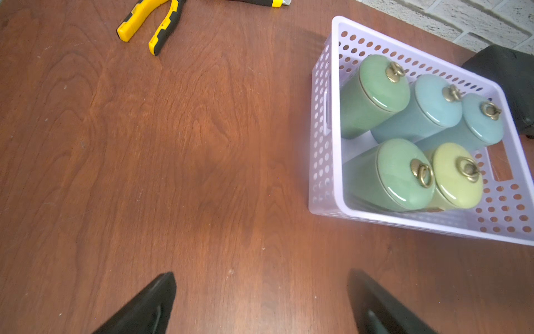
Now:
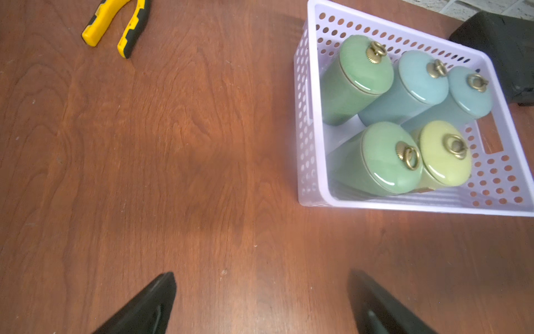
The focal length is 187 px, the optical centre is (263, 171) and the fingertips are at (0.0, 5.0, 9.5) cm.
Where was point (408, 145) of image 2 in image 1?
[422, 163]
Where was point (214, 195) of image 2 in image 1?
[226, 194]
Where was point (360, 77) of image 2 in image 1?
[378, 94]
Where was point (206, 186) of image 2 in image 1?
[220, 184]
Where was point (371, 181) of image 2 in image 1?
[385, 195]
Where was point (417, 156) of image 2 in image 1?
[431, 174]
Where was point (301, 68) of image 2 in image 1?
[320, 81]
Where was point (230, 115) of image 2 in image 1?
[248, 119]
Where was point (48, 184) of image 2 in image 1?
[70, 166]
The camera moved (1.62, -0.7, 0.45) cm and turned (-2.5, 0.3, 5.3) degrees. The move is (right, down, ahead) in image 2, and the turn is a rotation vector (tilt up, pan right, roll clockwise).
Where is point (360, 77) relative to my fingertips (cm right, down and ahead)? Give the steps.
Same point in image 1: (378, 94)
Lens distortion: small
Corrected for the turn = (378, 94) rotated by (2.5, -0.3, -5.3) degrees = (371, 74)
Disparity in x = 371 − 360 = 11 px
Pixels from centre = 371 − 263 = 108 px
Depth = (focal length × move right − pixels from centre × move ahead) / disparity = (187 × 1.62 − 108 × 0.45) / 11 = (302.94 − 48.6) / 11 = 254.34 / 11 = 23.1 cm
Right of the camera ≈ 12.0 cm
Down from the camera ≈ -10.8 cm
From the fingertips = (right, down, depth) − fingertips = (12.0, -10.8, 23.1) − (0.0, 5.0, 9.5) = (12.0, -15.8, 13.6) cm
Between the fingers? no
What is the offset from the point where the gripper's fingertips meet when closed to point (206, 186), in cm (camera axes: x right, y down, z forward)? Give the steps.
Same point in image 1: (220, 184)
Lens distortion: small
Corrected for the turn = (220, 184) rotated by (2.5, -0.3, -5.3) degrees = (220, 180)
Disparity in x = 220 − 206 = 14 px
Pixels from centre = 220 − 263 = -43 px
Depth = (focal length × move right − pixels from centre × move ahead) / disparity = (187 × 1.62 − (-43) × 0.45) / 14 = (302.94 − (-19.35)) / 14 = 322.29 / 14 = 23.0 cm
Right of the camera ≈ -6.9 cm
Down from the camera ≈ 1.7 cm
From the fingertips = (right, down, depth) − fingertips = (-6.9, 1.7, 23.0) − (0.0, 5.0, 9.5) = (-6.9, -3.3, 13.5) cm
Between the fingers? no
